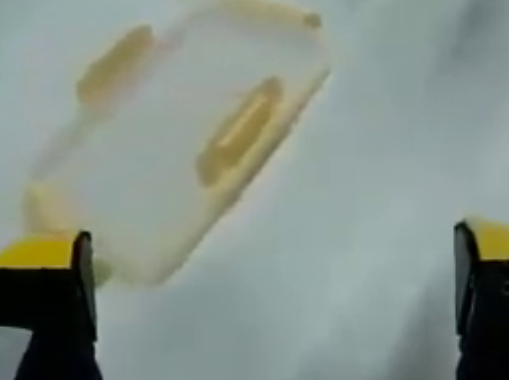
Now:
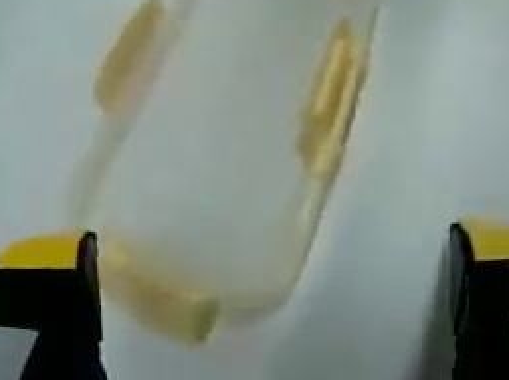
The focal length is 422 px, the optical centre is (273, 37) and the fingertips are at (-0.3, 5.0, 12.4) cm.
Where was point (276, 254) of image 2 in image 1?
[170, 245]
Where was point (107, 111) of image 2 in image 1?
[84, 106]
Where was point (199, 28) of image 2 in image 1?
[176, 59]
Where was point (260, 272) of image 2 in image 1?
[157, 256]
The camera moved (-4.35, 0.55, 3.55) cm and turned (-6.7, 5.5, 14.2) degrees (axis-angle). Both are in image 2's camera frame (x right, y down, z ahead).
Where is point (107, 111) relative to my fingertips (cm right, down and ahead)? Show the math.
In image 1: (84, 106)
Lens distortion: too large to triangulate
Depth by eye ≈ 19.7 cm
Right of the camera ≈ -8.3 cm
Down from the camera ≈ 3.7 cm
Offset = (right, down, depth) − fingertips = (-8.3, 3.7, 19.7) − (-0.3, 5.0, 12.4) = (-8.0, -1.3, 7.3) cm
Between the fingers? no
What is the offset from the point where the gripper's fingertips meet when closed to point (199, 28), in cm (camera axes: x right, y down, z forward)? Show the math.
In image 1: (176, 59)
Lens distortion: small
Corrected for the turn = (176, 59) rotated by (6.7, -5.5, -14.2) degrees = (135, 39)
Shift in x = 135 − 199 = -64 px
Pixels from centre = 135 − 273 = -138 px
Depth = (focal length × move right − pixels from centre × move ahead) / shift = (422 × (-4.35) − (-138) × 3.55) / (-64) = (-1835.7 − (-489.9)) / (-64) = -1345.8 / (-64) = 21.0 cm
Right of the camera = (x − centre x) × depth / focal length = (199 − 273) × 21.0 / 422 = -3.7 cm
Down from the camera = (y − centre y) × depth / focal length = (28 − 37) × 21.0 / 422 = -0.4 cm
Offset = (right, down, depth) − fingertips = (-3.7, -0.4, 21.0) − (-0.3, 5.0, 12.4) = (-3.4, -5.4, 8.6) cm
Between the fingers? no
